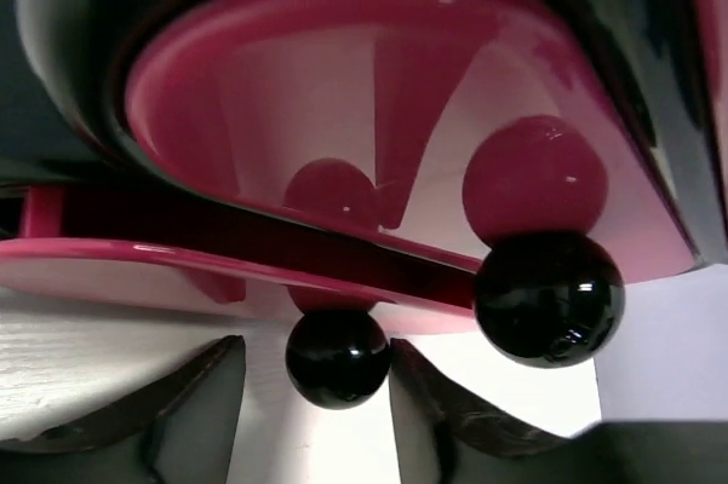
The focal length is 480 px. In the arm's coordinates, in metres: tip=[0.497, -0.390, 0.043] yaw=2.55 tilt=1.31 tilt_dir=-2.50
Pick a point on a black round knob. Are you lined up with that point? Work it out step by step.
Black round knob: pixel (549, 287)
Going straight down, the gripper lands at: (314, 348)
Error right in the picture ≈ -0.017 m (as if seen from straight overhead; perspective puts the point's pixel right of the landing spot)
Error up in the picture ≈ 0.003 m
Picture right, in the arm's axes = (cos(yaw), sin(yaw)) = (cos(2.55), sin(2.55)) = (-0.830, 0.558)
Picture up, in the arm's axes = (-sin(yaw), cos(yaw)) = (-0.558, -0.830)
Move = error right × picture right + error up × picture up = -0.017 × (-0.830, 0.558) + 0.003 × (-0.558, -0.830) = (0.012, -0.012) m
Target = tip + move = (0.497, -0.390) + (0.012, -0.012) = (0.509, -0.402) m
Length of the move = √(0.012² + (-0.012)²) = 0.017 m
Lined up (within 0.02 m)? 0.017 < 0.02, so yes
